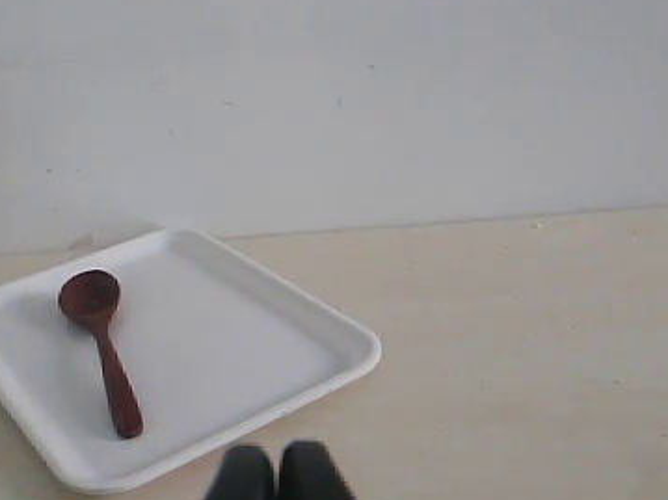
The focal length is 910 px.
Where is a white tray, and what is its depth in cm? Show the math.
Pixel: (229, 348)
Edges: (10, 413), (285, 281)
Size in pixels = √((285 − 10)² + (413 − 281)²) = 305 px
Actual size ≈ 19.5 cm
Depth = focal length × actual size / size in pixels = 910 × 19.5 / 305 = 58.2 cm
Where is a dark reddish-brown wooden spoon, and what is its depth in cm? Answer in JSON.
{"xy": [88, 302], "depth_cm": 60.2}
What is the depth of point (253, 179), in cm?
68.0
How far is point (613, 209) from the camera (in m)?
0.682
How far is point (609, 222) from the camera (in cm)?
66.4
